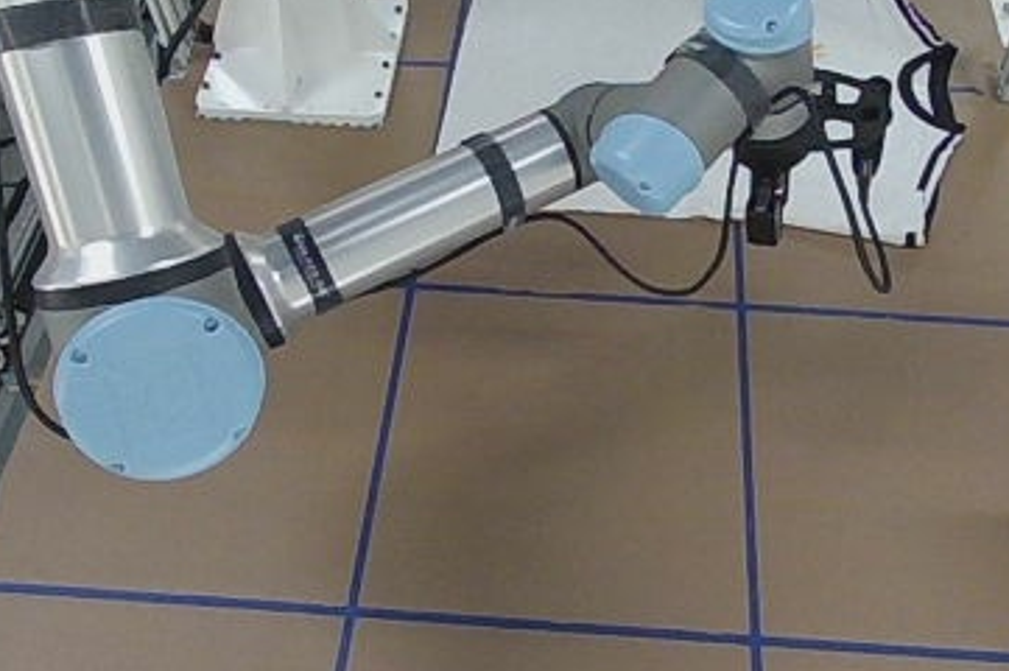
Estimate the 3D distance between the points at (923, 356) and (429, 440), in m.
0.577
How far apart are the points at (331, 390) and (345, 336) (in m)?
0.074
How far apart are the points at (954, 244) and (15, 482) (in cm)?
112.8
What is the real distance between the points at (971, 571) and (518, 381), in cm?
51.6
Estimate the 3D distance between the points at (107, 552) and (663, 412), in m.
0.603
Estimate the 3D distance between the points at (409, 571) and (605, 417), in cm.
27.1
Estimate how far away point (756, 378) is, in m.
1.181
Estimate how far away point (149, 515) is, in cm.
108.4
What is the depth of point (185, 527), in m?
1.075
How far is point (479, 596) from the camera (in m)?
1.032
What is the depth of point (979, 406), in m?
1.160
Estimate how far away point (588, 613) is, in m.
1.020
